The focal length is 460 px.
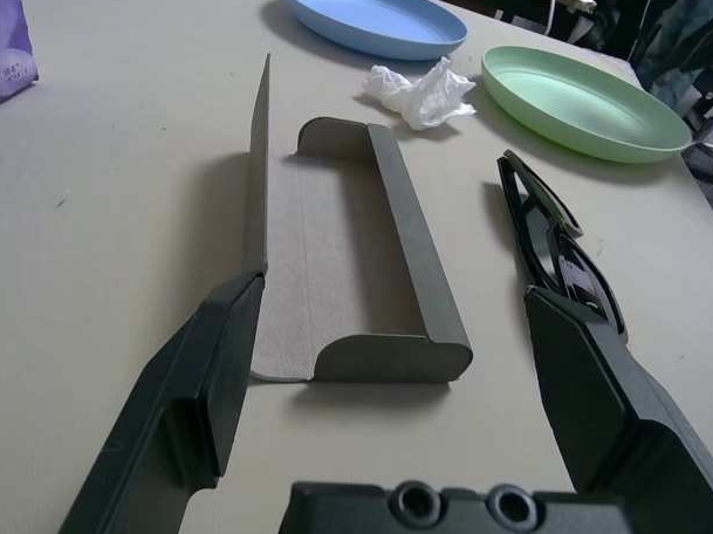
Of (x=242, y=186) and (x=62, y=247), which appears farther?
(x=242, y=186)

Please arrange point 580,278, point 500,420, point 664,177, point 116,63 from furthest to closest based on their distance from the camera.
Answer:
point 664,177 → point 116,63 → point 580,278 → point 500,420

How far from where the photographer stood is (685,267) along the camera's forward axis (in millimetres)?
294

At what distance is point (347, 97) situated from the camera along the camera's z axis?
34.6 centimetres

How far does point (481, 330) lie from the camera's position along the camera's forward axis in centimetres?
20.9

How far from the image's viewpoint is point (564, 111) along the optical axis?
0.442 meters

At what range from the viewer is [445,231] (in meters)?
0.257

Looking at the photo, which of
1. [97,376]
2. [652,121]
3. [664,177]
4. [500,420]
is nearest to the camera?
[97,376]

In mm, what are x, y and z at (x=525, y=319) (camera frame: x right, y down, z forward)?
(82, 25, 222)

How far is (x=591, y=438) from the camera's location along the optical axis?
87 mm

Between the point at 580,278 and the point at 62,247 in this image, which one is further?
the point at 580,278

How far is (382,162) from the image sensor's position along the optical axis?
239 mm

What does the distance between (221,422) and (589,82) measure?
0.531 m

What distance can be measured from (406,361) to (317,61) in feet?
0.987

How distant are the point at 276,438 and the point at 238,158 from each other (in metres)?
0.163

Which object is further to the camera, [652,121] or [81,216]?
[652,121]

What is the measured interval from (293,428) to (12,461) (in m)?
0.080

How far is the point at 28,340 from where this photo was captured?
5.97 inches

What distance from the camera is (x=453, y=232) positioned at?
258 millimetres

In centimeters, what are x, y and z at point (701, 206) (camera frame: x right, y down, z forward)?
(27.6, -4.8, 36.5)

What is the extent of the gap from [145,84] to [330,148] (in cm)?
12.7

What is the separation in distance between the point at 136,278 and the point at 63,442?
68 mm

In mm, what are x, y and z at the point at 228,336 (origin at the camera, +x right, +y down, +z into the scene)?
(-26, 14, 94)
